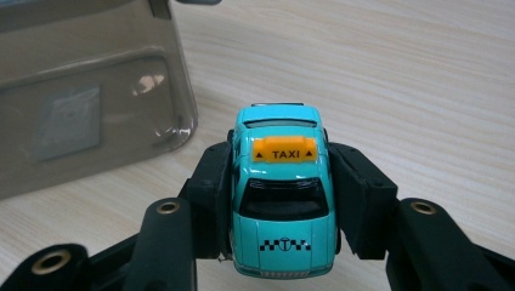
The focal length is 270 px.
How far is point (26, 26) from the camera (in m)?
0.286
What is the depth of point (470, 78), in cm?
22.6
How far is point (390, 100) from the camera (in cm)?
21.7
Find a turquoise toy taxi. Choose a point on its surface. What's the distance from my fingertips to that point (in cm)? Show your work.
Where the fingertips would meet: at (277, 160), depth ≈ 11.2 cm
Turquoise toy taxi: at (282, 187), depth ≈ 8.3 cm
Ahead = object depth - fingertip depth = 8.3 - 11.2 = -2.9 cm
Right of the fingertips ≈ -0.1 cm
Down from the fingertips ≈ 0.7 cm
Distance = sqrt(ahead^2 + right^2 + down^2) = sqrt((-2.9)^2 + (-0.1)^2 + 0.7^2) = 3.0 cm
